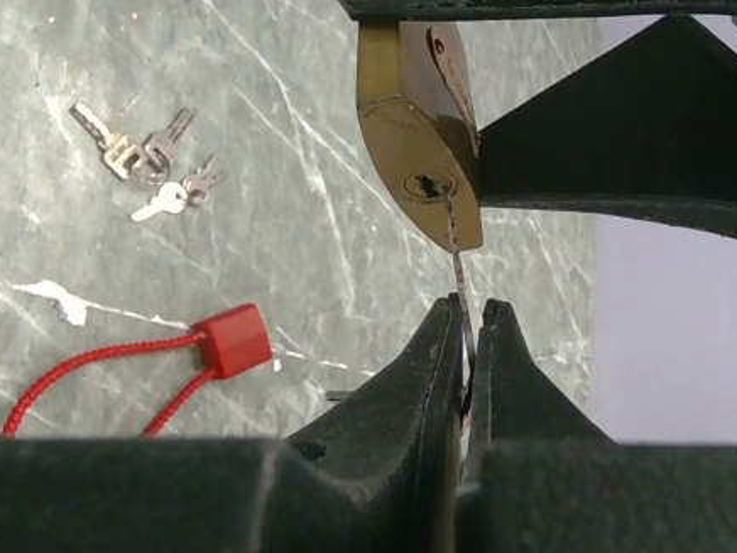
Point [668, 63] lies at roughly 16.9 cm from the camera.
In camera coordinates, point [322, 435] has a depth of 8.3 cm.
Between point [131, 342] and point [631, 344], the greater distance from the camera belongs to point [631, 344].
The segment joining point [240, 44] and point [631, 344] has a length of 53.3 cm.
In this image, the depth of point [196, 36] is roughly 42.8 cm.
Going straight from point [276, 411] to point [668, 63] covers 34.2 cm.
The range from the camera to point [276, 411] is 45.9 cm.
